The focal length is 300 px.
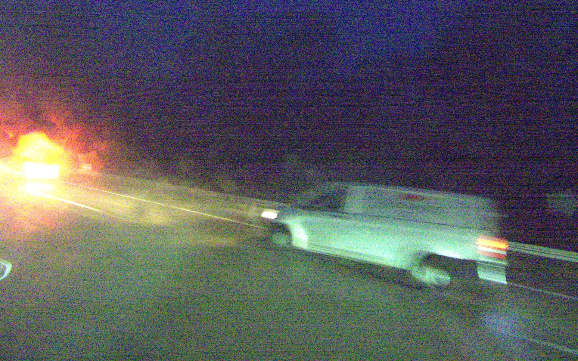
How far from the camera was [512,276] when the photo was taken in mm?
4803

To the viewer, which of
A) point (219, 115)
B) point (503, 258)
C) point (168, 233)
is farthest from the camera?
point (219, 115)

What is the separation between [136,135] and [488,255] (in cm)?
3901

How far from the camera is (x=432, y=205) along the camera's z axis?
18.3 ft

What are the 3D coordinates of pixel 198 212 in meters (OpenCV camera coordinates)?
(-3.97, 1.01, 12.83)

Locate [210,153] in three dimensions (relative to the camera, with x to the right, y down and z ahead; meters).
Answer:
(-9.75, -4.17, 36.37)

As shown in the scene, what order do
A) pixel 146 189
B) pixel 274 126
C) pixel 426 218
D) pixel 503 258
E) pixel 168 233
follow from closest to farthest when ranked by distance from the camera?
pixel 503 258
pixel 426 218
pixel 168 233
pixel 146 189
pixel 274 126

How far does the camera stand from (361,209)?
20.6ft

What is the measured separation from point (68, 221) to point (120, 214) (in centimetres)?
236

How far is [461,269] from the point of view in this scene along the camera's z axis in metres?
5.13

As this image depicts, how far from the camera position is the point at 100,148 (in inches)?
1903

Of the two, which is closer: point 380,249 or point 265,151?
point 380,249

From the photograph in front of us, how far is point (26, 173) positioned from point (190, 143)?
29714mm

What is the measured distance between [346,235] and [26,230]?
653 cm

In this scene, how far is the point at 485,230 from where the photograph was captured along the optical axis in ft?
16.7

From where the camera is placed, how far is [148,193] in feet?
66.7

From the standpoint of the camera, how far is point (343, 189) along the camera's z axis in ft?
21.3

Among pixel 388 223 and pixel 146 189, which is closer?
pixel 388 223

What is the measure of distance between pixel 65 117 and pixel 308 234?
51.4 metres

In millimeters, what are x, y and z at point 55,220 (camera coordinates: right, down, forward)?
(-5927, 769, 7512)

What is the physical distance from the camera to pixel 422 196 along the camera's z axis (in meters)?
5.71

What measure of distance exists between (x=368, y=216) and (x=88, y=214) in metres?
7.76

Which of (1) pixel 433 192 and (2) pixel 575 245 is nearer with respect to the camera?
(1) pixel 433 192
